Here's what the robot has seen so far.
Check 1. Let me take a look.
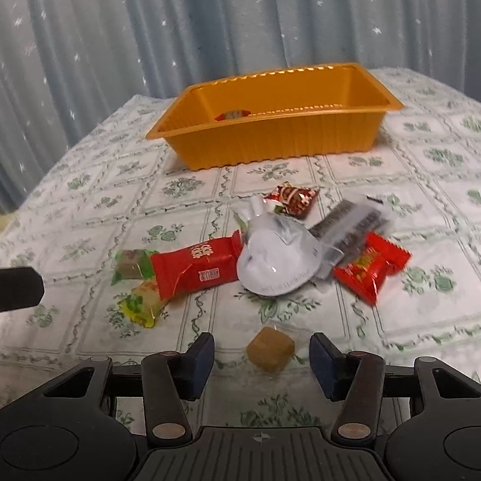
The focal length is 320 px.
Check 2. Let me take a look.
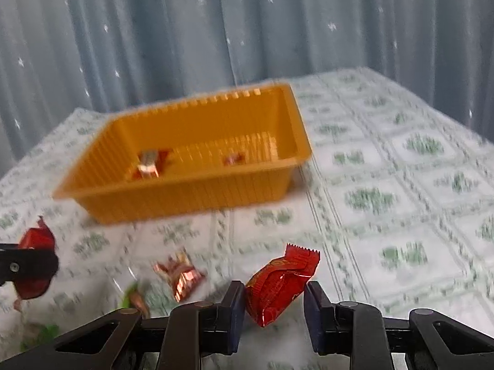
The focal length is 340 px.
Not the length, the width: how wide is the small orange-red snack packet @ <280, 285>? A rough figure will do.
2cm.

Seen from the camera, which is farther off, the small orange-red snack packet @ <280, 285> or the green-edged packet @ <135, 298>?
The green-edged packet.

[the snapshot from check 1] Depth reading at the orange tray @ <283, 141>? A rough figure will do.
32cm.

